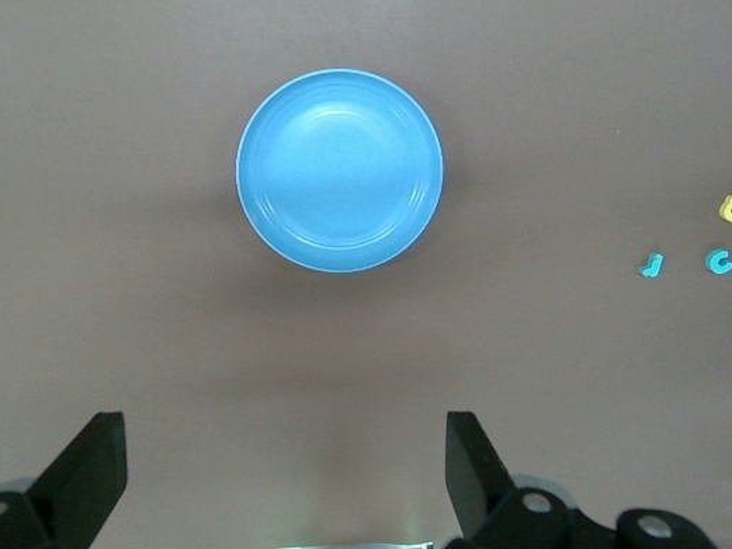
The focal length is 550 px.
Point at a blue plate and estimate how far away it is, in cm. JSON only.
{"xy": [340, 155], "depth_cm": 53.3}
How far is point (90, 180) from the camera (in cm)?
54.3
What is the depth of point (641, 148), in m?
0.537
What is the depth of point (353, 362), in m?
0.594
